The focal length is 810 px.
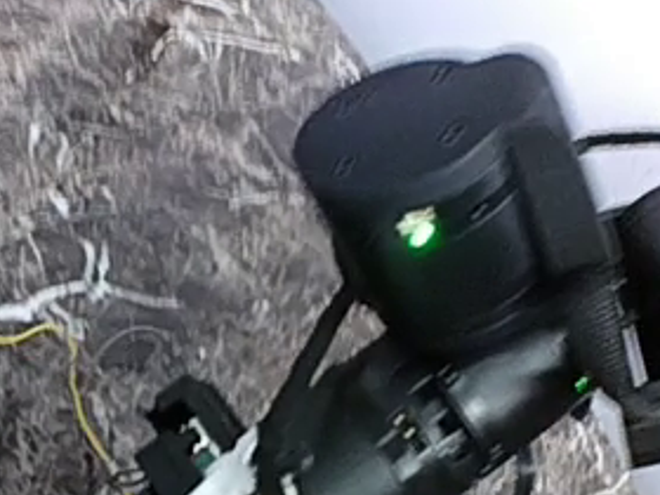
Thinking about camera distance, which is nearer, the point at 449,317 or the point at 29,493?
the point at 449,317

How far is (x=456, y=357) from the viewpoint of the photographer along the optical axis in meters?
0.218

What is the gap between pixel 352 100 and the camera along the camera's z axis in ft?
0.708

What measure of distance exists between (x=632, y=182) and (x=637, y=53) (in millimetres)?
112

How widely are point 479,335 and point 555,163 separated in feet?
0.165

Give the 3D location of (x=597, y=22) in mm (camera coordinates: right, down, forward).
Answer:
(233, -200, 667)

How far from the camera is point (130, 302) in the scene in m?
0.370

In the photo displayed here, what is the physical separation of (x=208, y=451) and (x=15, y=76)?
273 mm

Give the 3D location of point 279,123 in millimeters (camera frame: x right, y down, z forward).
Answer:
(-34, -85, 550)

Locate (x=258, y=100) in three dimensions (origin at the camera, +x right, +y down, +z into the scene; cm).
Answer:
(-4.8, -10.1, 54.9)

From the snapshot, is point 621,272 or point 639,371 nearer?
point 639,371

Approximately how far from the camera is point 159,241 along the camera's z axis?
0.406m

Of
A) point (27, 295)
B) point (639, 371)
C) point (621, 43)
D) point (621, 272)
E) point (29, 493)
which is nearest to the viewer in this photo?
point (639, 371)

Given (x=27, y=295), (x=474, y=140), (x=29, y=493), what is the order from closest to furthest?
(x=474, y=140)
(x=29, y=493)
(x=27, y=295)

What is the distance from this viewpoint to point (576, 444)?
0.586 metres

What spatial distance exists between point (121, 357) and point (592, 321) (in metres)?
0.216

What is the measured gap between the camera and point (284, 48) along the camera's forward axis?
622 mm

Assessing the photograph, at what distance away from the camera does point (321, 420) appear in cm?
22.7

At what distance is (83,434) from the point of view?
0.311 meters

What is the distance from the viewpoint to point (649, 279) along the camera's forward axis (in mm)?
231

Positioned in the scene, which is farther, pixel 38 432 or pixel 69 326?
pixel 69 326

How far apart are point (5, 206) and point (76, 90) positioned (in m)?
0.105

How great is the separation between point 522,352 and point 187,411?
9.7cm
